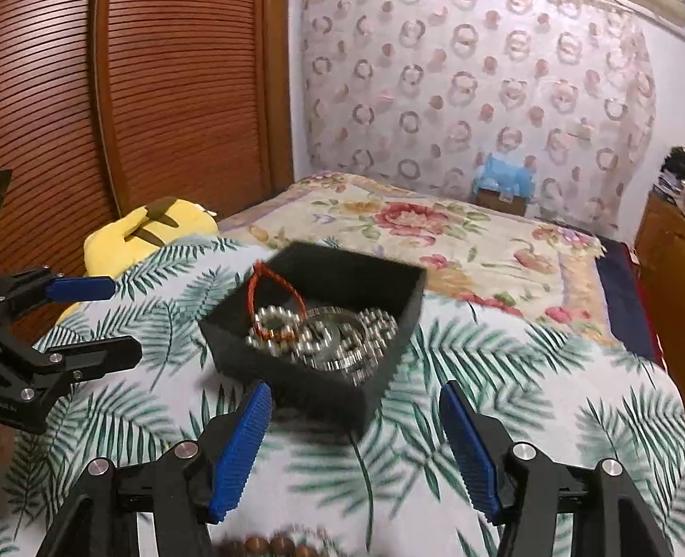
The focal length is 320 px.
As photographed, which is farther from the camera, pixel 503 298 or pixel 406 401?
pixel 503 298

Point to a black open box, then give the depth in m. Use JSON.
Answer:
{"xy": [305, 388], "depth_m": 0.184}

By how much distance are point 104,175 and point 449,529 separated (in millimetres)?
1061

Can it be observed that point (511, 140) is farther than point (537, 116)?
Yes

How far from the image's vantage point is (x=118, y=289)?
351 mm

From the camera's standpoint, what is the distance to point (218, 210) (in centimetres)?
115.7

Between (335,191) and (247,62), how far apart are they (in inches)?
26.79

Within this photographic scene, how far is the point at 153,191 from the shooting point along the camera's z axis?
0.868 metres

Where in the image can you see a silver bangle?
(328,338)

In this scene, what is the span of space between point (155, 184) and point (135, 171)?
0.096m

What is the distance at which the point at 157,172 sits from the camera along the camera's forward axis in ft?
2.829

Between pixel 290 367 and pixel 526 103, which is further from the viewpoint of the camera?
pixel 526 103

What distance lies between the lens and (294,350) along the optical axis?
9.19 inches

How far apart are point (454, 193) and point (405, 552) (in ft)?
6.839

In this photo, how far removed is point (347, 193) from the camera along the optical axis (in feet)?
4.339

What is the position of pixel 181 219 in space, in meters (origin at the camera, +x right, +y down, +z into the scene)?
(-0.388, -0.148, 0.701)

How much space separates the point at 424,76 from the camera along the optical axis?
1.660m

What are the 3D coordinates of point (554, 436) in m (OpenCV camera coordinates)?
(0.151, 0.109, 0.171)

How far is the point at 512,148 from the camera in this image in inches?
64.95

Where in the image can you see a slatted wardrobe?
[96,111]
